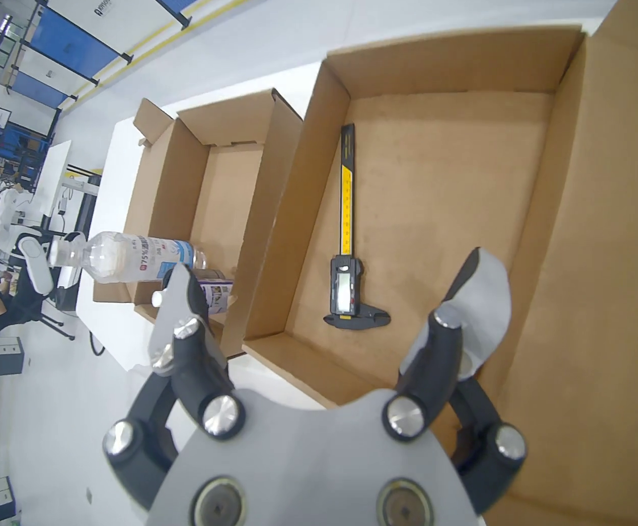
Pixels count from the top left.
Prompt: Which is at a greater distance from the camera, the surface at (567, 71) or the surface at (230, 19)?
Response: the surface at (230, 19)

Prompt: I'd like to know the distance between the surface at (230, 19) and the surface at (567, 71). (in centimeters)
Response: 272.2 cm

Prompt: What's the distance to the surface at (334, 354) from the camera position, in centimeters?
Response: 27.2 cm

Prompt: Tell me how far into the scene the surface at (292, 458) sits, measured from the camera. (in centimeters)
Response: 5.3 cm

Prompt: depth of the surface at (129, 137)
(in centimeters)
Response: 60.9 cm

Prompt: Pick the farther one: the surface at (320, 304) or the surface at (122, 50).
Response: the surface at (122, 50)

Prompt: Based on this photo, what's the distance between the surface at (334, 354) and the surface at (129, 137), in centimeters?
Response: 76.3 cm

